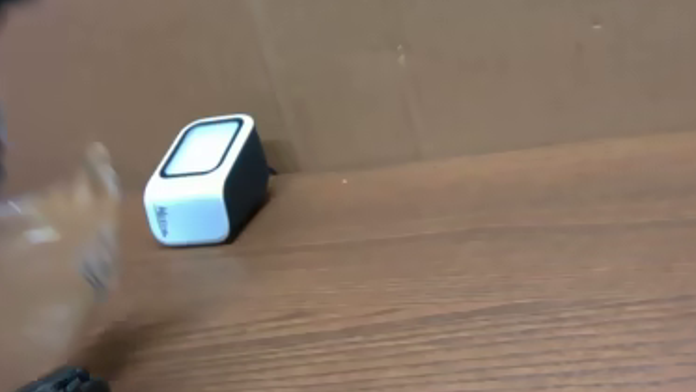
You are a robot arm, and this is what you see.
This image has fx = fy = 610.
What's the camera depth reading for pixel x=230, y=262?

56.0 cm

How far into the scene is pixel x=49, y=98, counting from the camera?

79.3 cm

i need the depth for pixel x=284, y=325

45.1 cm

At what distance from the camera does pixel x=528, y=329 appear?

37.2 cm

How much farther from the viewer is pixel x=542, y=38 than pixel x=654, y=232?

13.2 cm

I'd like the distance from the camera to pixel x=446, y=208.

54.1 cm

